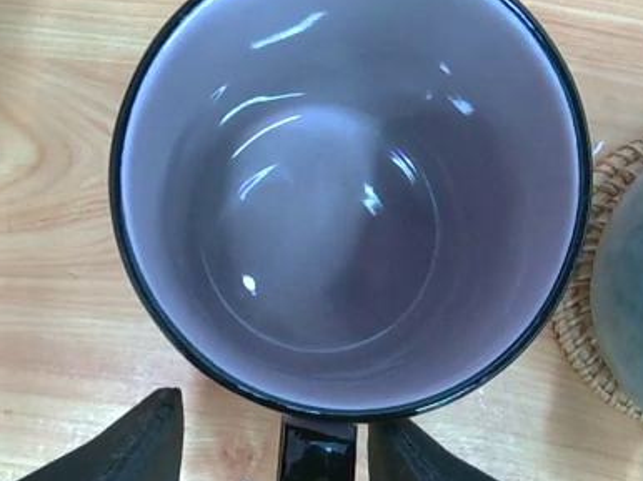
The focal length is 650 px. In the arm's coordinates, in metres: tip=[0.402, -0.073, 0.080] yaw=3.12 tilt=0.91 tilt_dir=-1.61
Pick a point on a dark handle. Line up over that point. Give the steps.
Dark handle: at (317, 463)
Where the gripper would land: (273, 412)
Error right in the image ≈ 0.009 m
Error up in the image ≈ -0.008 m
Image right, in the arm's axes = (cos(yaw), sin(yaw)) = (cos(3.12), sin(3.12)) = (-1.000, 0.022)
Image up, in the arm's axes = (-sin(yaw), cos(yaw)) = (-0.022, -1.000)
Move = error right × image right + error up × image up = 0.009 × (-1.000, 0.022) + (-0.008) × (-0.022, -1.000) = (-0.009, 0.008) m
Target = tip + move = (0.402, -0.073) + (-0.009, 0.008) = (0.393, -0.065) m
Distance to move = √((-0.009)² + 0.008²) = 0.012 m
Lined up before moving (within 0.02 m)? 0.012 < 0.02, so yes
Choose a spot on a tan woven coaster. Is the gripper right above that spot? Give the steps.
Tan woven coaster: at (620, 167)
Where the gripper would land: (273, 412)
Error right in the image ≈ 0.111 m
Error up in the image ≈ 0.076 m
Image right, in the arm's axes = (cos(yaw), sin(yaw)) = (cos(3.12), sin(3.12)) = (-1.000, 0.022)
Image up, in the arm's axes = (-sin(yaw), cos(yaw)) = (-0.022, -1.000)
Move = error right × image right + error up × image up = 0.111 × (-1.000, 0.022) + 0.076 × (-0.022, -1.000) = (-0.113, -0.074) m
Target = tip + move = (0.402, -0.073) + (-0.113, -0.074) = (0.289, -0.147) m
Distance to move = √((-0.113)² + (-0.074)²) = 0.135 m
Lined up (within 0.02 m)? 0.135 ≥ 0.02, so no
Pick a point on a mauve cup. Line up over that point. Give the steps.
Mauve cup: at (353, 158)
Where the gripper would land: (273, 412)
Error right in the image ≈ 0.021 m
Error up in the image ≈ 0.067 m
Image right, in the arm's axes = (cos(yaw), sin(yaw)) = (cos(3.12), sin(3.12)) = (-1.000, 0.022)
Image up, in the arm's axes = (-sin(yaw), cos(yaw)) = (-0.022, -1.000)
Move = error right × image right + error up × image up = 0.021 × (-1.000, 0.022) + 0.067 × (-0.022, -1.000) = (-0.022, -0.067) m
Target = tip + move = (0.402, -0.073) + (-0.022, -0.067) = (0.380, -0.140) m
Distance to move = √((-0.022)² + (-0.067)²) = 0.071 m
Lined up before moving (within 0.02 m)? 0.071 ≥ 0.02, so no
